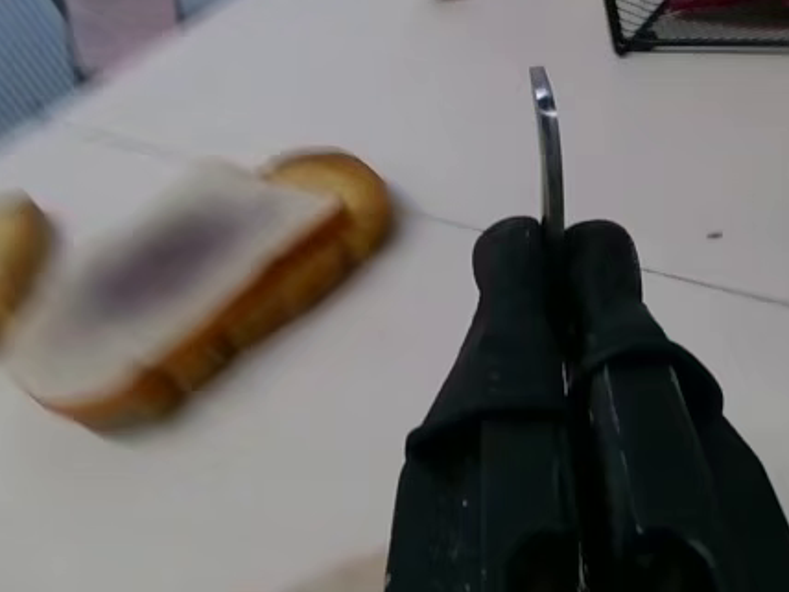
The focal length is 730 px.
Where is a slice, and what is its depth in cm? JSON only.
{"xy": [157, 307], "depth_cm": 28.5}
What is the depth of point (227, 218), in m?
0.321
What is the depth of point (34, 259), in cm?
39.7
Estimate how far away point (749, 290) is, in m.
0.245
